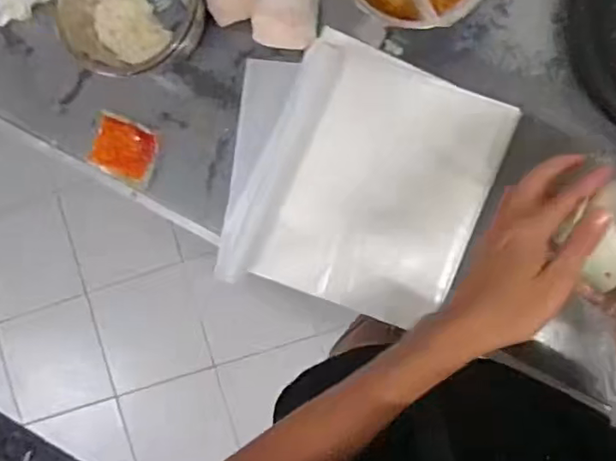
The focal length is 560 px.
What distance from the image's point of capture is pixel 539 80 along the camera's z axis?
22.94 inches

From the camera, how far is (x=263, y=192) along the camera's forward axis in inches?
26.56

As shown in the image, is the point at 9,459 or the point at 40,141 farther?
the point at 9,459

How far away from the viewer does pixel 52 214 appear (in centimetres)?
171.3

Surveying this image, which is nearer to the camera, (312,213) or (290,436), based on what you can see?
(290,436)

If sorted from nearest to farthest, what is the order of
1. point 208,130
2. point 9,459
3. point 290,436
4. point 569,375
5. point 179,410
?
point 290,436, point 569,375, point 208,130, point 179,410, point 9,459

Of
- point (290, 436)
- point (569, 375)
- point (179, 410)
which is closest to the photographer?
point (290, 436)

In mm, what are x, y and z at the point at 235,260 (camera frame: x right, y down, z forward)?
(-78, 34, 672)

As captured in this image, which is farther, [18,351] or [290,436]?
[18,351]

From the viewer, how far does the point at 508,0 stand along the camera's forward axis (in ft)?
1.911

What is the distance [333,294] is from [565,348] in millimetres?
275

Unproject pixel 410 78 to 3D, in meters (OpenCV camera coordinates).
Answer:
(0.117, -0.171, 0.607)

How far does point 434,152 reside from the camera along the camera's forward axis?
607 millimetres

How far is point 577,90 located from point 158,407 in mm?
1439

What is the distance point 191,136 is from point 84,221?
108.3 centimetres

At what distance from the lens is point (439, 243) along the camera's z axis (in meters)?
0.607

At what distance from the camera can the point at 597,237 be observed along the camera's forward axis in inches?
13.80

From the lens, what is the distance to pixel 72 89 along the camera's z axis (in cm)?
76.2

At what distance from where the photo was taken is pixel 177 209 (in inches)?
28.51

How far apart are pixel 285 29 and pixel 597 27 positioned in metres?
0.351

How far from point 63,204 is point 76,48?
1085 millimetres

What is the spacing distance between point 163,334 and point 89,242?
33.2cm

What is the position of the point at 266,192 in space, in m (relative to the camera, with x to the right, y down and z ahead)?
(-0.043, -0.046, 0.673)
